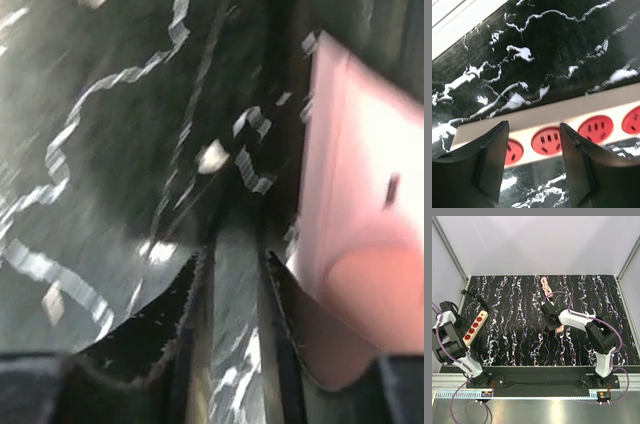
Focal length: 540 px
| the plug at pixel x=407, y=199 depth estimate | 5.8 inches. |
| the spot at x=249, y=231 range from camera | 6.1 inches. |
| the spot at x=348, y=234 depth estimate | 6.0 inches. |
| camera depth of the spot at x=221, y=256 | 6.3 inches. |
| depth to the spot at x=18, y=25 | 5.1 inches. |
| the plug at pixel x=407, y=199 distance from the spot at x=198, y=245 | 2.4 inches. |
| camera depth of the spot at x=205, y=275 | 5.7 inches. |
